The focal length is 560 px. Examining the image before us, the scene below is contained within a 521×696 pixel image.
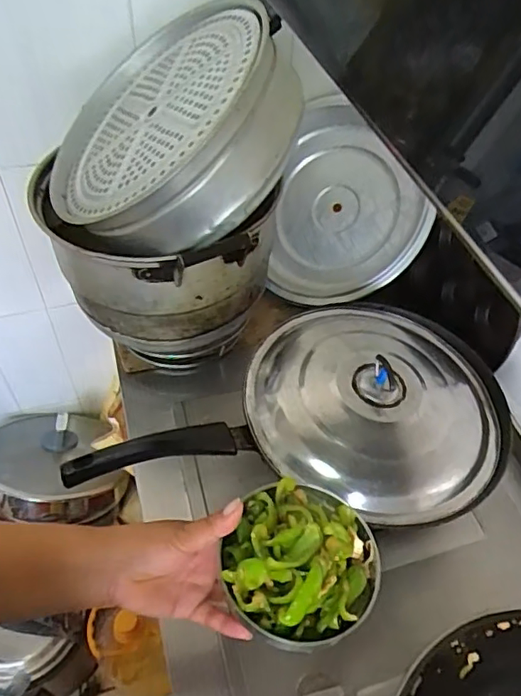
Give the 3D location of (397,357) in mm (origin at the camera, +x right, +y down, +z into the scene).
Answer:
(172, 12, 706)

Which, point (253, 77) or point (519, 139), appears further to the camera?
point (519, 139)

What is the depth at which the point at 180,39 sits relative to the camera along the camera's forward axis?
0.78 metres

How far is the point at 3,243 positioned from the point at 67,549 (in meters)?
0.82

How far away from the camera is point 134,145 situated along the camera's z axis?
2.336 ft

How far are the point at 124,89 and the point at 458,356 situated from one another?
2.030 feet

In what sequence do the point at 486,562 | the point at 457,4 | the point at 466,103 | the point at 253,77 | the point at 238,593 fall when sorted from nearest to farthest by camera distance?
the point at 238,593 < the point at 253,77 < the point at 486,562 < the point at 457,4 < the point at 466,103

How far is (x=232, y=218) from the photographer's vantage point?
659 millimetres

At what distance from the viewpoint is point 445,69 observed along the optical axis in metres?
1.25

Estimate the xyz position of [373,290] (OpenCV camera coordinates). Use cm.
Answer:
(18.4, -9.4, 91.5)

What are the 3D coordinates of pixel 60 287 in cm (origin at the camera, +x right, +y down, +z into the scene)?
(-42.3, -12.7, 118.7)

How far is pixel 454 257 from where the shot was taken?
873 mm

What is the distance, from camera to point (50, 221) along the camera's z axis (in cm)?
73.8

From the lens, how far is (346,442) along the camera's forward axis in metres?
0.63

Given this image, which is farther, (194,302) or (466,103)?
(466,103)

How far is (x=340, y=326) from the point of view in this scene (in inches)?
29.14

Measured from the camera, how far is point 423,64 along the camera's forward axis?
1215 millimetres

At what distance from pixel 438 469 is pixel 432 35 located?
37.12 inches

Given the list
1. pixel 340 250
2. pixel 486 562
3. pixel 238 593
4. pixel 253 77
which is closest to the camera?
pixel 238 593

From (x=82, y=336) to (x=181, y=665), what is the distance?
72.4 cm

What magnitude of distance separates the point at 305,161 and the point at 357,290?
286 millimetres

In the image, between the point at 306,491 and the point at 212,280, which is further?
the point at 212,280

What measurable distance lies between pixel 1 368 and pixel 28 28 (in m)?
0.73
